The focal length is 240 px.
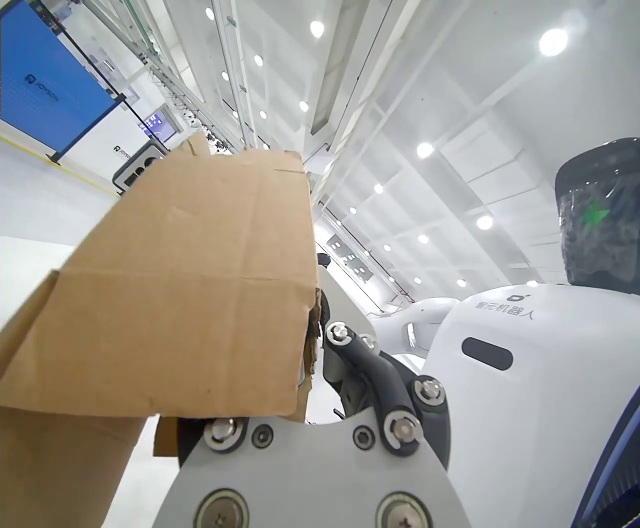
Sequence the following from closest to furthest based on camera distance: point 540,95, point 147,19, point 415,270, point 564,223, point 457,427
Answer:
point 457,427 → point 564,223 → point 540,95 → point 147,19 → point 415,270

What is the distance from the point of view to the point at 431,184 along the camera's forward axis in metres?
6.06

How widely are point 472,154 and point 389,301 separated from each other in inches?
196.45

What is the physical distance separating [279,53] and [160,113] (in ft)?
10.30

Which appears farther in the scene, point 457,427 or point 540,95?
point 540,95

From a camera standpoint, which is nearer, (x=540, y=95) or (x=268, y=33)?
(x=540, y=95)

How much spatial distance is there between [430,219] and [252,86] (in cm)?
581.1

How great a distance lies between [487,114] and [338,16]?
3290 millimetres

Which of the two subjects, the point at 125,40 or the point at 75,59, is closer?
the point at 75,59

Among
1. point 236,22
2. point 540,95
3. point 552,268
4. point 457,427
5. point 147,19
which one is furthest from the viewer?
point 552,268

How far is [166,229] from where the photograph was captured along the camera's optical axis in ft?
0.27

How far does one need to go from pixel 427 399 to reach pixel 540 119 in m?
6.04

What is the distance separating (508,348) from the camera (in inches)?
9.80

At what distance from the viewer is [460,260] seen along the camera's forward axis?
6680 millimetres

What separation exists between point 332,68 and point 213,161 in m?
6.66

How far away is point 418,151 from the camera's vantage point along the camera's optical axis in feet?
19.01

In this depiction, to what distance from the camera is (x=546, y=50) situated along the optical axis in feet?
10.24

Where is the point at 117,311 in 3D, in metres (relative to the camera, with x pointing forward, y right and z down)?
(0.064, -0.054, 0.011)

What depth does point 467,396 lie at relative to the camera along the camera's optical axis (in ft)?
0.86

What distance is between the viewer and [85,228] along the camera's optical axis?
2.19 meters

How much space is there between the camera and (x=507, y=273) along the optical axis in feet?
19.54

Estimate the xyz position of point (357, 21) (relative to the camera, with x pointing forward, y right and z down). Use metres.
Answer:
(4.137, 0.842, -4.616)

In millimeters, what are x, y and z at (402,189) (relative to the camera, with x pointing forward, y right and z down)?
(6659, 2543, -2274)
